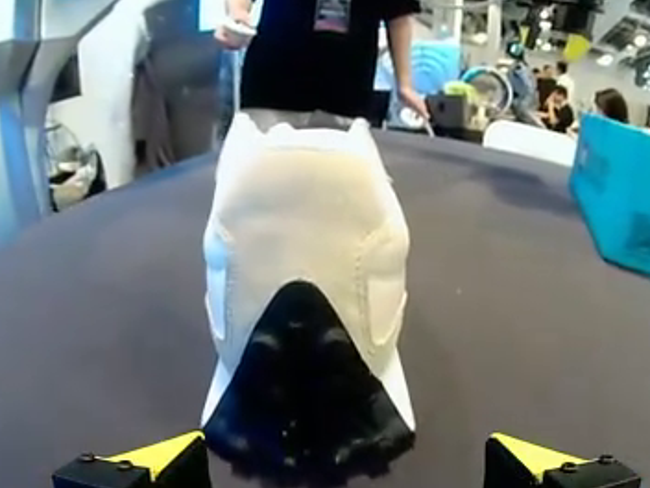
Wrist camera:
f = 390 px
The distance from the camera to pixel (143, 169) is 3.098m.
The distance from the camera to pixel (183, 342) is 0.213m.
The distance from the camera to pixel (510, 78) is 2.914m.
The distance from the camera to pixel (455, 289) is 0.271m.
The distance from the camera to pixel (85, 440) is 0.143m.
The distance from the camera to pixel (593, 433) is 0.144m.
